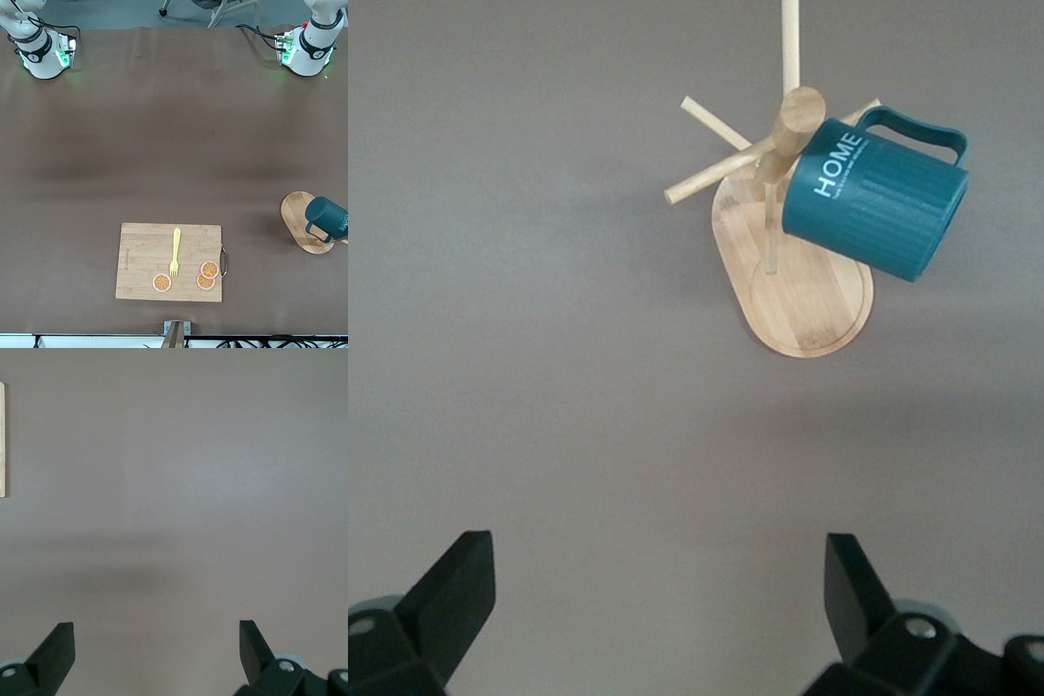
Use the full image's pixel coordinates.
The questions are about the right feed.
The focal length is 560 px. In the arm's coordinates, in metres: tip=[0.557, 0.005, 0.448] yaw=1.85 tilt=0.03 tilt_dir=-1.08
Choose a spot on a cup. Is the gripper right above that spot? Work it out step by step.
Cup: at (873, 199)
Where the gripper would land: (700, 371)
Gap right in the image ≈ 0.116 m
Gap up in the image ≈ 0.136 m
Image right, in the arm's axes = (cos(yaw), sin(yaw)) = (cos(1.85), sin(1.85)) = (-0.276, 0.961)
Image up, in the arm's axes = (-sin(yaw), cos(yaw)) = (-0.961, -0.276)
Move = gap right × image right + gap up × image up = 0.116 × (-0.276, 0.961) + 0.136 × (-0.961, -0.276) = (-0.163, 0.074) m
New position = tip + move = (0.557, 0.005) + (-0.163, 0.074) = (0.394, 0.079) m
Distance to move = √((-0.163)² + 0.074²) = 0.179 m
Lined up (within 0.02 m)? 0.179 ≥ 0.02, so no
